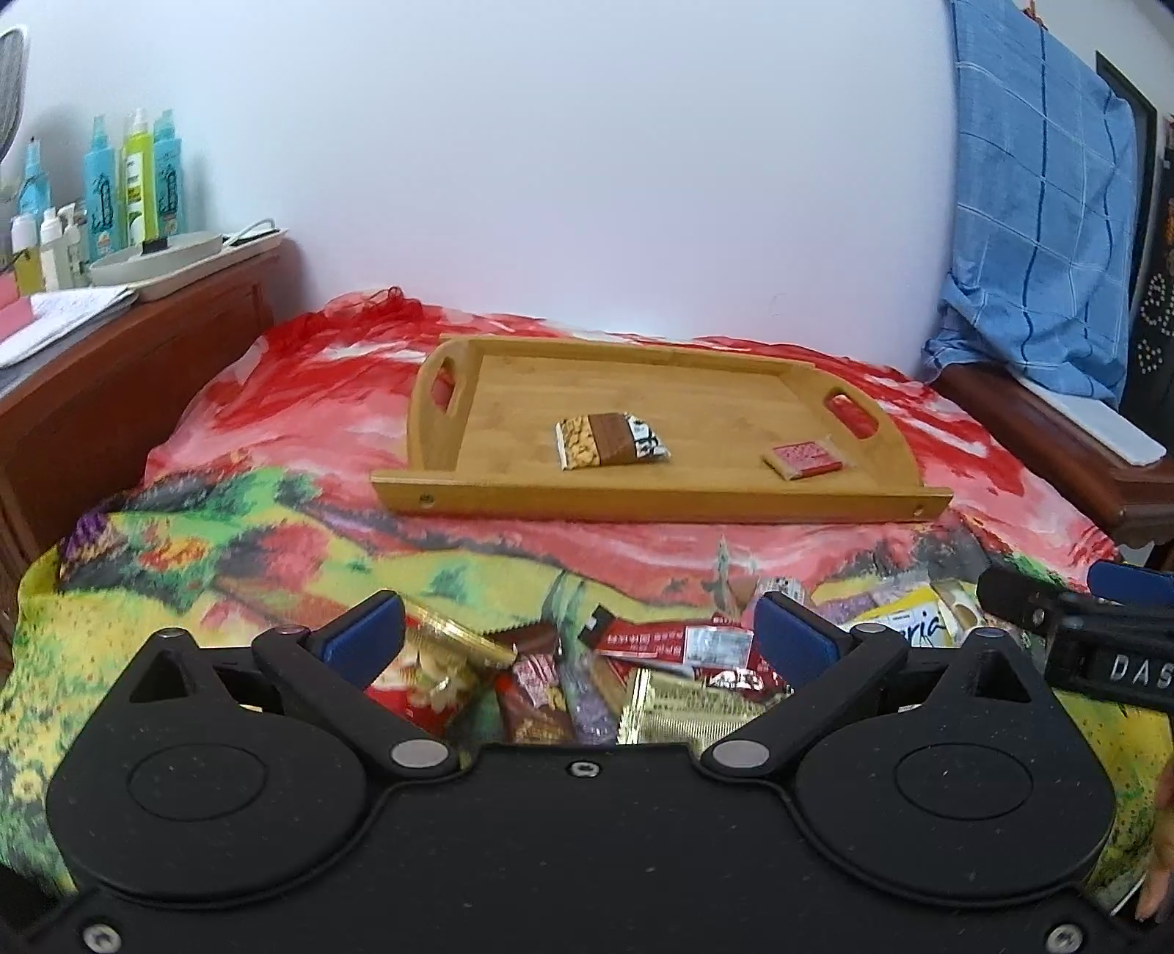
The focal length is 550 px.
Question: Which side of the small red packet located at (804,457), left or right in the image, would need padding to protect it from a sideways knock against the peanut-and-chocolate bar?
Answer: left

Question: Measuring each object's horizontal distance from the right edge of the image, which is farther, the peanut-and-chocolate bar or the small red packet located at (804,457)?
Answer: the peanut-and-chocolate bar

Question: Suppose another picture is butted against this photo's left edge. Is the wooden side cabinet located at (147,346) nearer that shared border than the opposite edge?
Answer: yes

